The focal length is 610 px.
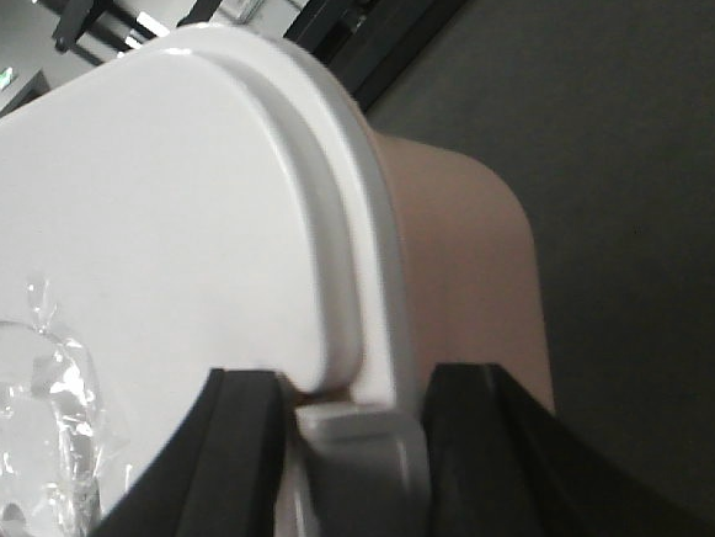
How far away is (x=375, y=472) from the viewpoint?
0.100 metres

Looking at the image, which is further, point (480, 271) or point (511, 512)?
point (480, 271)

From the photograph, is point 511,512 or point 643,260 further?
point 643,260

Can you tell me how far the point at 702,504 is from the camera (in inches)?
13.90

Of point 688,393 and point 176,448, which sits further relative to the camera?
point 688,393

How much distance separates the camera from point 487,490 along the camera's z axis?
76 millimetres

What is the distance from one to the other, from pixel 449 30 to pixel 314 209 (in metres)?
0.803

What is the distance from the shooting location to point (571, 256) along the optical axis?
0.504 meters

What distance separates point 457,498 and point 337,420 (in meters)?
0.027

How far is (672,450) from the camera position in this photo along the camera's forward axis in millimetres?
377

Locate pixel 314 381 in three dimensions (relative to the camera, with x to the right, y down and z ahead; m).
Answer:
(-0.007, 0.020, 0.107)

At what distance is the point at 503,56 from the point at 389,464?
2.344 feet

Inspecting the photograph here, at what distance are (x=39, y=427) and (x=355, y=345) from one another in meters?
0.098

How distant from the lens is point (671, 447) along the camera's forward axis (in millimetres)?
378

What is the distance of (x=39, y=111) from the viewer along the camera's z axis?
0.500 ft

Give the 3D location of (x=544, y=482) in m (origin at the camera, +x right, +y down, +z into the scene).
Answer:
(0.023, 0.026, 0.077)

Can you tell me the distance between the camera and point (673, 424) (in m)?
0.382

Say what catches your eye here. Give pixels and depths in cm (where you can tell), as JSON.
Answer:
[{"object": "white lid", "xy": [138, 213], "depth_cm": 13.1}, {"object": "grey latch", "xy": [359, 460], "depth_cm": 10.0}, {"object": "crumpled clear bag", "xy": [4, 423]}]
